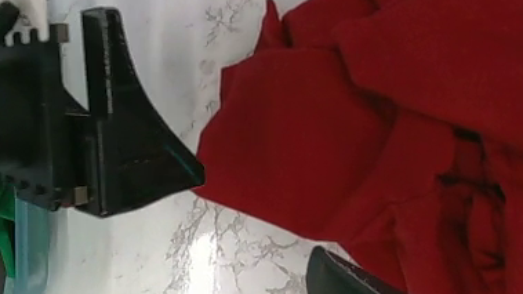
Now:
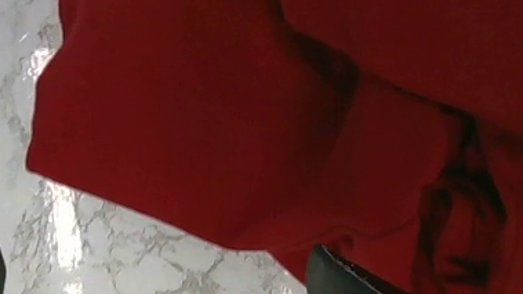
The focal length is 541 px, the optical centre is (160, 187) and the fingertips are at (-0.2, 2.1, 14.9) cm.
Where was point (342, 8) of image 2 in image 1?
[384, 69]
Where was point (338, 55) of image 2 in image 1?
[386, 101]
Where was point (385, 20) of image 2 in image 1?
[410, 74]
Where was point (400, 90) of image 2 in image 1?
[423, 116]
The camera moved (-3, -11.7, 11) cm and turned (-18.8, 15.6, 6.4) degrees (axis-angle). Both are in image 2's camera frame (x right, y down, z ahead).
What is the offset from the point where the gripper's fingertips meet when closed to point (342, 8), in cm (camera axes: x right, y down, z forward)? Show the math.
Match in image 1: (384, 69)
Lens distortion: small
Without the rotation = (384, 69) rotated by (18.8, -15.6, -6.4) degrees = (218, -142)
Disparity in y = -142 - 8 = -150 px
Pixels from centre = -142 - 187 = -329 px
Depth = (focal length × move down - pixels from centre × move ahead) / disparity = (541 × (-11.7) - (-329) × 11) / (-150) = (-6329.7 - (-3619)) / (-150) = -2710.7 / (-150) = 18.1 cm
Right of the camera = (x - centre x) × depth / focal length = (342 - 160) × 18.1 / 541 = 6.1 cm
Down from the camera = (y - centre y) × depth / focal length = (8 - 187) × 18.1 / 541 = -6.0 cm
From the fingertips = (right, down, depth) - fingertips = (6.1, -6.0, 18.1) - (-0.2, 2.1, 14.9) = (6.3, -8.1, 3.2) cm
Between the fingers? no
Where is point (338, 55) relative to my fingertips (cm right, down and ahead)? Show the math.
Match in image 1: (386, 101)
Lens distortion: small
Without the rotation = (386, 101) rotated by (18.8, -15.6, -6.4) degrees = (221, -104)
Disparity in y = -104 - 55 = -159 px
Pixels from centre = -104 - 187 = -291 px
Depth = (focal length × move down - pixels from centre × move ahead) / disparity = (541 × (-11.7) - (-291) × 11) / (-159) = (-6329.7 - (-3201)) / (-159) = -3128.7 / (-159) = 19.7 cm
Right of the camera = (x - centre x) × depth / focal length = (338 - 160) × 19.7 / 541 = 6.5 cm
Down from the camera = (y - centre y) × depth / focal length = (55 - 187) × 19.7 / 541 = -4.8 cm
From the fingertips = (right, down, depth) - fingertips = (6.5, -4.8, 19.7) - (-0.2, 2.1, 14.9) = (6.7, -6.9, 4.8) cm
Between the fingers? no
